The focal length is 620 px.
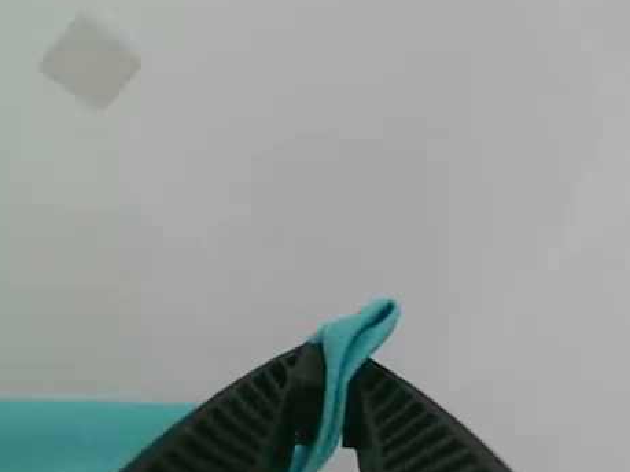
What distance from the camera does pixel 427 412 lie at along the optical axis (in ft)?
0.342

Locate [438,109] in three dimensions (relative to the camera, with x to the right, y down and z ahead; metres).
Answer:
(0.120, -0.124, 0.595)

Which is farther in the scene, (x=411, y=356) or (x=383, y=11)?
(x=411, y=356)

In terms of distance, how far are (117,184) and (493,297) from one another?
1.271ft

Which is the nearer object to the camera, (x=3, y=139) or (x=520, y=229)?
(x=3, y=139)

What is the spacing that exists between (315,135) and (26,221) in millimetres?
263

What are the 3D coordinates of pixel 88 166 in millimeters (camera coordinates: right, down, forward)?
(-198, -61, 571)

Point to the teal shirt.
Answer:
[354,331]

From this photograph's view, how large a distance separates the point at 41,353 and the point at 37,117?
0.689 ft

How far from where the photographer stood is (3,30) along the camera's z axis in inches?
20.66

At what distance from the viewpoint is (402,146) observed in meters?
0.601

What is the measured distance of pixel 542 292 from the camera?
642mm

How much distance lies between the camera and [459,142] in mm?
604

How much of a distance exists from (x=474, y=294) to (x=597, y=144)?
19.7 cm

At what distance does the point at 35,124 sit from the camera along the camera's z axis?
55.1 cm

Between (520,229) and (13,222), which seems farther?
(520,229)

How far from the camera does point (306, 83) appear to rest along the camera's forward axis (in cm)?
58.4

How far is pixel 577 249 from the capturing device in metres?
0.631
